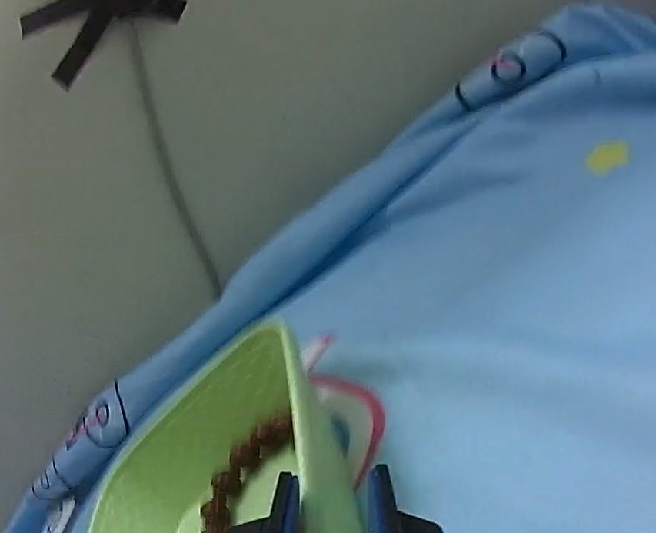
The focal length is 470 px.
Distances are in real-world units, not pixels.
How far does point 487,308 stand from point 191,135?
24.2 cm

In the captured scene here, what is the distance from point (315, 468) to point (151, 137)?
0.918ft

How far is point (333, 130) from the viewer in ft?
1.09

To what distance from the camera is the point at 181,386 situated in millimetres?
351

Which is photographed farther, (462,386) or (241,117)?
(241,117)

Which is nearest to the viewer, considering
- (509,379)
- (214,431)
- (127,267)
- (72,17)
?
(509,379)

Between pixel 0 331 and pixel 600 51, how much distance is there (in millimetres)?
522

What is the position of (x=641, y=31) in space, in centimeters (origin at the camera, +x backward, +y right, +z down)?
(-21.9, 18.6, -15.7)

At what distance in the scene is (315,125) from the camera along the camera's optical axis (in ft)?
1.08

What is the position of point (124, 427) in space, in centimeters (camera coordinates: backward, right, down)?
(-37.4, -18.2, 13.5)

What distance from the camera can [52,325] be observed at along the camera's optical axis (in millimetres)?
375

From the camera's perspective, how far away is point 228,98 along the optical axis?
1.036 feet

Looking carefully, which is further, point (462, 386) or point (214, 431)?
point (214, 431)

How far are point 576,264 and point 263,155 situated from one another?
23.4 cm

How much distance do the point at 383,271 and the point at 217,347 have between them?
0.488 feet

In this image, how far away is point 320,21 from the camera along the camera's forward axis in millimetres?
298

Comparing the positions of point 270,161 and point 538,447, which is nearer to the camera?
point 538,447

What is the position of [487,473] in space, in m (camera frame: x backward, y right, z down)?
(-0.129, 0.050, 0.062)

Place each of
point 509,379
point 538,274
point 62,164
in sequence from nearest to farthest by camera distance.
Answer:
point 509,379 → point 538,274 → point 62,164

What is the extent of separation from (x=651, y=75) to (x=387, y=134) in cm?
18.8

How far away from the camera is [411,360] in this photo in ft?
0.64

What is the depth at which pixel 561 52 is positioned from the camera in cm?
24.6

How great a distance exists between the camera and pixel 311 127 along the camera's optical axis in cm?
33.0
